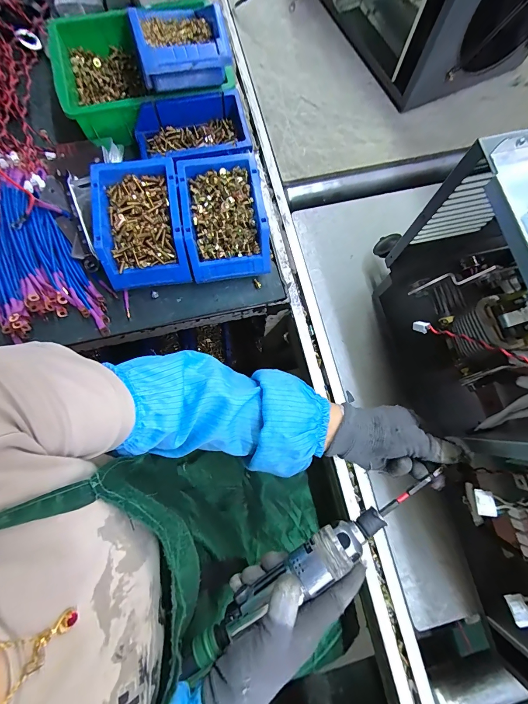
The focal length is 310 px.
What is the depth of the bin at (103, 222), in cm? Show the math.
Opposite edges: (131, 161), (146, 286)
Physical size: about 17.4 cm
Apparent size = sqrt((146 - 131)^2 + (286 - 161)^2) = 126 px
Distance from the camera = focal length * physical size / apparent size = 310 * 17.4 / 126 = 42.8 cm
